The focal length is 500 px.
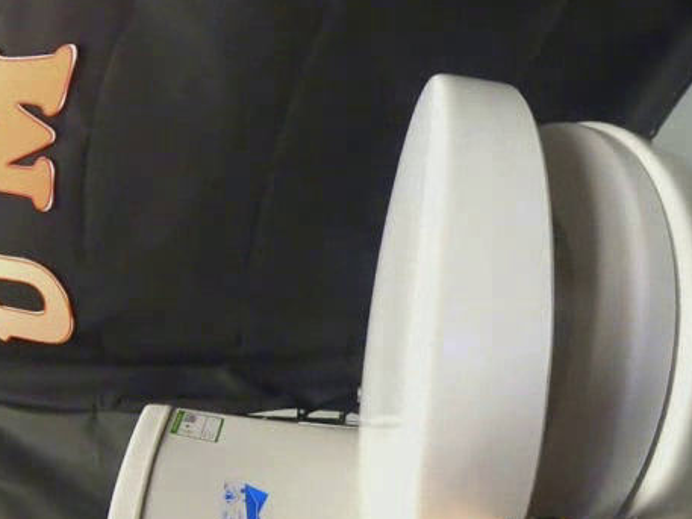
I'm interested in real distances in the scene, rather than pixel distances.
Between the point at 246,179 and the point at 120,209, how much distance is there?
0.319 meters

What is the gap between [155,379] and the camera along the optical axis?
4.635ft

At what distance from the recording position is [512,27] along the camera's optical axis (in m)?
0.794

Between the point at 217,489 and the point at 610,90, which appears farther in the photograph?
the point at 610,90

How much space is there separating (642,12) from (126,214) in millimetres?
1159

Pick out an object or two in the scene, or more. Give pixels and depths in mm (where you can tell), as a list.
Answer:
- black cloth wall [335, 68]: 867 mm
- toilet lid [456, 326]

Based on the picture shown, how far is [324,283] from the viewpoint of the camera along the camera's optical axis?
1.195 meters

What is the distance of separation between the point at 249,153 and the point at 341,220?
0.262 meters

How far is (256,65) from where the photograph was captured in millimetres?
863

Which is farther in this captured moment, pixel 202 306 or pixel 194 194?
pixel 202 306

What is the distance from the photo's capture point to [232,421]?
0.585 meters

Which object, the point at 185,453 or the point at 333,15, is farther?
the point at 333,15

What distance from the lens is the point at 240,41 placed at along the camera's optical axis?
832 mm

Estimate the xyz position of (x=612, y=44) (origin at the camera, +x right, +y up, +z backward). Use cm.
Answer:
(45.9, 50.7, -78.6)

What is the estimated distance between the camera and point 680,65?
0.764 meters

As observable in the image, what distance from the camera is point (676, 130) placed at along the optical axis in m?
0.779

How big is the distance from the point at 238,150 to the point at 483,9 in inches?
21.43

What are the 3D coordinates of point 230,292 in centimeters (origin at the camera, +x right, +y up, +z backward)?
(-29.0, -8.3, -121.6)
